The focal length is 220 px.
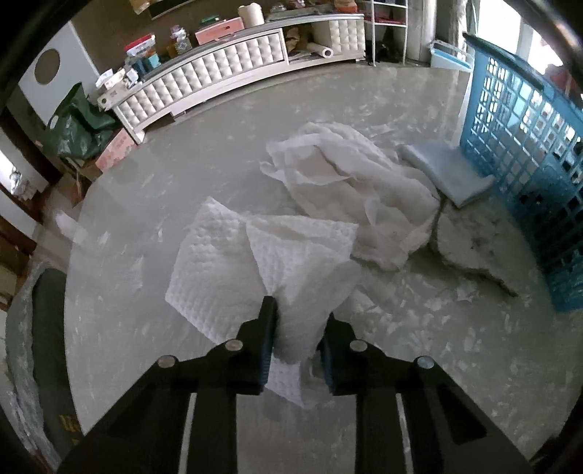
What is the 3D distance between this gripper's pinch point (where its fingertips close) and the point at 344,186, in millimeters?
78

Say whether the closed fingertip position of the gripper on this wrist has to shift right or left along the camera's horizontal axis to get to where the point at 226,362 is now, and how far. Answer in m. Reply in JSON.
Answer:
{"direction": "left", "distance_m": 0.022}

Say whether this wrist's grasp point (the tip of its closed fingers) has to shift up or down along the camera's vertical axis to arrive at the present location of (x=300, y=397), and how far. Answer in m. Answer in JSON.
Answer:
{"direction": "down", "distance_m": 0.047}

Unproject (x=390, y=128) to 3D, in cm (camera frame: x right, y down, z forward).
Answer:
(9.6, -11.4, 18.5)

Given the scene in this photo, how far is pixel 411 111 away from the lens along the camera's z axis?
7.70 inches

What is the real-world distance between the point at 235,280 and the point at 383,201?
0.330 ft

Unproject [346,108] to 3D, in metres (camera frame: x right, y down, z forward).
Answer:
(0.058, -0.149, 0.208)

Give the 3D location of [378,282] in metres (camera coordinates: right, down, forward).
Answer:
(0.051, 0.023, 0.127)

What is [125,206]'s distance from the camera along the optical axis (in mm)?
203

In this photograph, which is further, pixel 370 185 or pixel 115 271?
pixel 115 271

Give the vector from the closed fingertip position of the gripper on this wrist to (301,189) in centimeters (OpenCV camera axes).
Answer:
(0.6, -7.2, 1.8)

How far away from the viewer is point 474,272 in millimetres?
112

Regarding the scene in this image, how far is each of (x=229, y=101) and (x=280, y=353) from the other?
12.26 inches

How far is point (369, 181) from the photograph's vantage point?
0.436ft

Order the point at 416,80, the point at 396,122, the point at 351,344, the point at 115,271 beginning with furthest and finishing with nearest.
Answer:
the point at 416,80 > the point at 396,122 > the point at 115,271 > the point at 351,344

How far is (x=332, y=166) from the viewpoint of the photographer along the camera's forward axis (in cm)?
14.6

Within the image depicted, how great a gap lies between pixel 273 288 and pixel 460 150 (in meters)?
0.21

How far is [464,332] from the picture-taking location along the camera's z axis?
101 millimetres

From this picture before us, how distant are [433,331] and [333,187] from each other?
0.362 ft

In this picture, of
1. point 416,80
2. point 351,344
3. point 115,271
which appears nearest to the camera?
point 351,344

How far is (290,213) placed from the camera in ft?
0.52

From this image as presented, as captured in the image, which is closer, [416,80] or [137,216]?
[137,216]

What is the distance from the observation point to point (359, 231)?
13.2 centimetres

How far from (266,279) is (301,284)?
22 millimetres

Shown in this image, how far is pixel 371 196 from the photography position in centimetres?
13.2

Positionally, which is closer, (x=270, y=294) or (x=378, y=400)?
(x=378, y=400)

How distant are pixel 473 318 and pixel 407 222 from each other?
7.9 cm
